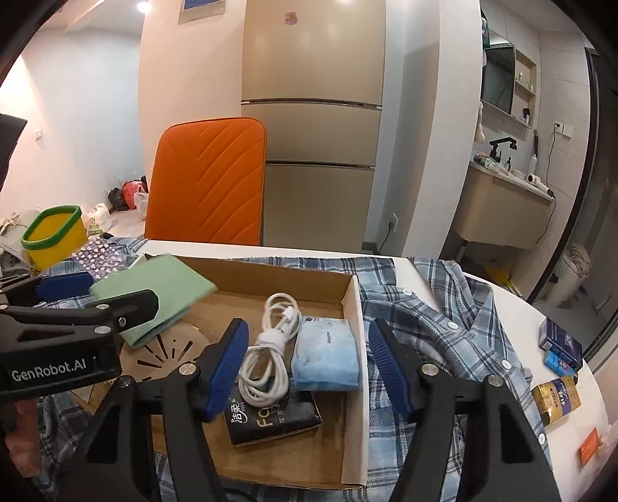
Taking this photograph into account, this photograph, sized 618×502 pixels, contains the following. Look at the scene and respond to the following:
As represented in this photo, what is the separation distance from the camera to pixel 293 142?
0.79m

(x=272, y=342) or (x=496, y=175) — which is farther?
(x=496, y=175)

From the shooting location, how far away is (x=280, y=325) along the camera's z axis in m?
0.20

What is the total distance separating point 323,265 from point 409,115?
3.737 feet

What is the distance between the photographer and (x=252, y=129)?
418mm

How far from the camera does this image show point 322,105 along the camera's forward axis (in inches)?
27.89

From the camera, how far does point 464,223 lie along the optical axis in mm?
1071

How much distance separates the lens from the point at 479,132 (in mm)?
763

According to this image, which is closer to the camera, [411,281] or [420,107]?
[411,281]

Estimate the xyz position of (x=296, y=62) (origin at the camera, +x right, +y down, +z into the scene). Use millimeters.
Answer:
(-45, -689, 610)

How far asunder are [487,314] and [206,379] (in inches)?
10.96

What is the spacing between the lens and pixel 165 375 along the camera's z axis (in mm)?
130

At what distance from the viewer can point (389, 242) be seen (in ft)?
4.43

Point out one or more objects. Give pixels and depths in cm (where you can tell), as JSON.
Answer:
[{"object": "beige fridge", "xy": [313, 116], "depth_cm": 73.3}, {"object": "blue tissue pack", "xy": [326, 355], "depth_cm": 14.9}, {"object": "black packet", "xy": [270, 421], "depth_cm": 12.6}, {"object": "coiled white cable", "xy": [270, 348]}, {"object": "white bench", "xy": [518, 309]}]

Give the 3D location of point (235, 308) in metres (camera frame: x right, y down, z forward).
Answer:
(-0.073, 0.048, 0.228)

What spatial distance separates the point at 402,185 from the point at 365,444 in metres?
1.26

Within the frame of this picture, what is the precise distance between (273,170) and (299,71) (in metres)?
0.40

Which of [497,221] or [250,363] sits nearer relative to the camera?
[250,363]
